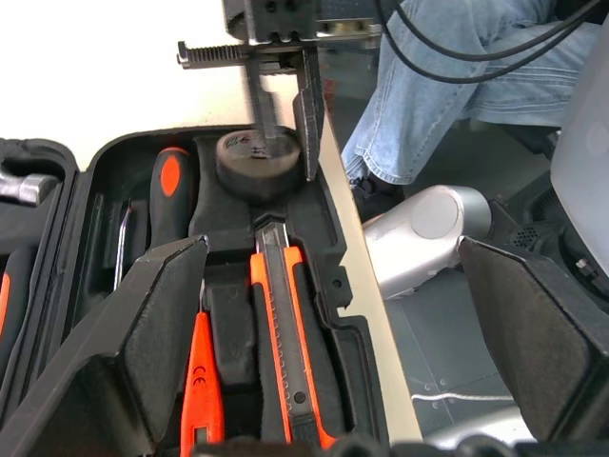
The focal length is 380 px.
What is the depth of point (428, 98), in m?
0.763
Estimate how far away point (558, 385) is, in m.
0.066
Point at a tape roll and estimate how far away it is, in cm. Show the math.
Position in the image: (233, 157)
Opposite edges: (216, 169), (299, 161)
Span in pixels = √((299 - 216)² + (169 - 161)²) = 83 px
Physical span ≈ 5.0 cm
Depth = focal length · physical span / span in pixels = 380 · 5.0 / 83 = 22.9 cm
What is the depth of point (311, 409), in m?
0.165
